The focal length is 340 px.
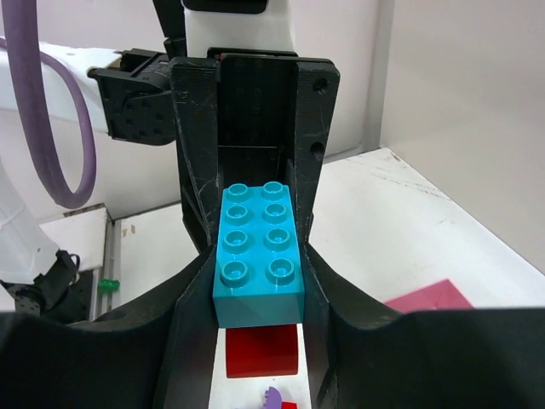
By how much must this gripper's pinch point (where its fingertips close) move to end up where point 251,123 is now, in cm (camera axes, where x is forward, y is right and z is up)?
(4.4, -0.8, 6.7)

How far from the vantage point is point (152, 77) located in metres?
0.261

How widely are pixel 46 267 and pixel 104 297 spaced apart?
0.504ft

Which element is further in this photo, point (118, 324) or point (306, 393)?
point (306, 393)

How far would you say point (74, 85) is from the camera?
0.261 metres

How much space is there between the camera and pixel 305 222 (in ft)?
0.572

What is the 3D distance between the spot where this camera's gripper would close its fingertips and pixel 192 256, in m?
0.545

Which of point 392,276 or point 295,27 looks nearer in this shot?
point 392,276

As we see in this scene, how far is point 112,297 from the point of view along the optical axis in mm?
607

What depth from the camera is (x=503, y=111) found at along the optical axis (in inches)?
21.51

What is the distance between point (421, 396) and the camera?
0.033 metres

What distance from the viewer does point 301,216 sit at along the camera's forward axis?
174 millimetres

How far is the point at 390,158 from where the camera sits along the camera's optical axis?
2.836 ft

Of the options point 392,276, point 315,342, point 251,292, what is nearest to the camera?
point 315,342

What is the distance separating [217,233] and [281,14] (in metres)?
0.115

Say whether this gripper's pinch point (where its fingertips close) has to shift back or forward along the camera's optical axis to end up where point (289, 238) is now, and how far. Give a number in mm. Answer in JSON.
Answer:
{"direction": "back", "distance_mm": 20}

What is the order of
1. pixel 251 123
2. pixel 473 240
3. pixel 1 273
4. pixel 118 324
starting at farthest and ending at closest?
1. pixel 473 240
2. pixel 1 273
3. pixel 251 123
4. pixel 118 324

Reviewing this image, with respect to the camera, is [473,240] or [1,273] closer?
[1,273]

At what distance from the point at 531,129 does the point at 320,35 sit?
1.536ft

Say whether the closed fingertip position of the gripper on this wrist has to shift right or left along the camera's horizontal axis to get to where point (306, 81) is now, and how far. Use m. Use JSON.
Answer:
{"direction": "right", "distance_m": 0.021}

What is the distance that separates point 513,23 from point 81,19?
0.701 metres

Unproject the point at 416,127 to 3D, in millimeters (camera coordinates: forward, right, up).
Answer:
(768, 327, 182)

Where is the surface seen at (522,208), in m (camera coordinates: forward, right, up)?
(0.565, 0.421, -0.002)

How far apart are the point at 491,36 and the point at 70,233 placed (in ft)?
2.929

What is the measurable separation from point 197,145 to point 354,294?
11.4 centimetres

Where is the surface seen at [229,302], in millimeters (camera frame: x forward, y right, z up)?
(115, -15, -32)

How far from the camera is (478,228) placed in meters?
0.651
